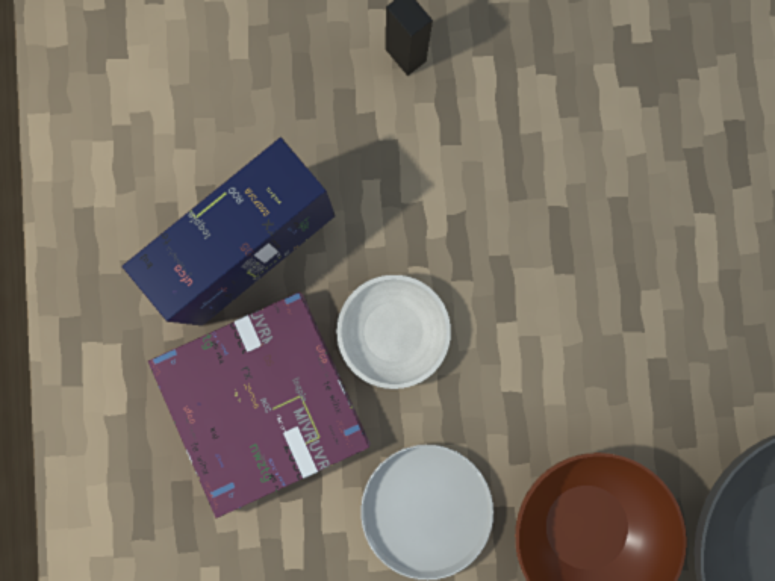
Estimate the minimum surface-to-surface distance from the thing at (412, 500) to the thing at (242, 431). 2 cm.
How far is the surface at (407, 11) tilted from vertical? 90 degrees.
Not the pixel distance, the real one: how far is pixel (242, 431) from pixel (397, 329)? 16 cm.
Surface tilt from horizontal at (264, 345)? 0 degrees.
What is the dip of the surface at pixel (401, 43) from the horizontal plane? 90 degrees.
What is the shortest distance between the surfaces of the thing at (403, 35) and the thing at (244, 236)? 14 cm.
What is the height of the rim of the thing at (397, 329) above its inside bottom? 2 cm.
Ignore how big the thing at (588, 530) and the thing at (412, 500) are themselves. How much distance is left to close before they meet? 2 cm.
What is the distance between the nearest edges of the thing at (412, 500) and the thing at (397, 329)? 5 cm.
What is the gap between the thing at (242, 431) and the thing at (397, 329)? 1 cm.
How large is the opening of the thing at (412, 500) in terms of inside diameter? 11 cm.
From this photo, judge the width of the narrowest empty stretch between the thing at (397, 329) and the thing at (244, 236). 7 cm.
